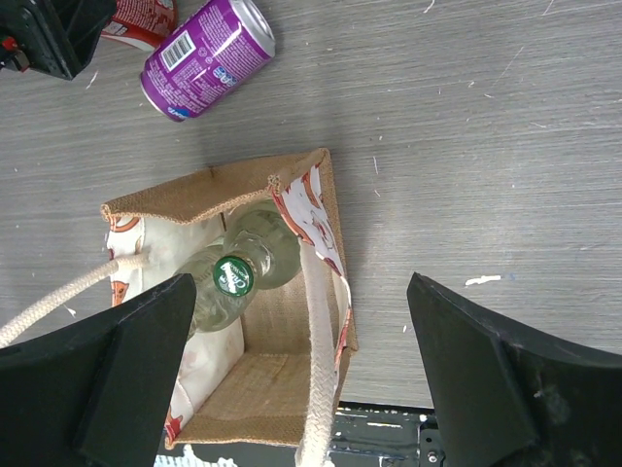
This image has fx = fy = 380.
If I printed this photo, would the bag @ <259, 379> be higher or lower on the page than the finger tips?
In the photo, the bag @ <259, 379> appears lower than the finger tips.

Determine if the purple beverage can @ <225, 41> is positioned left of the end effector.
yes

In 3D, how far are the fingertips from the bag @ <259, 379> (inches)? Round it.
Around 10 in to the bag @ <259, 379>.

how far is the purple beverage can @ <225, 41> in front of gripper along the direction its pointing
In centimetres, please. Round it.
23 cm in the pointing direction.

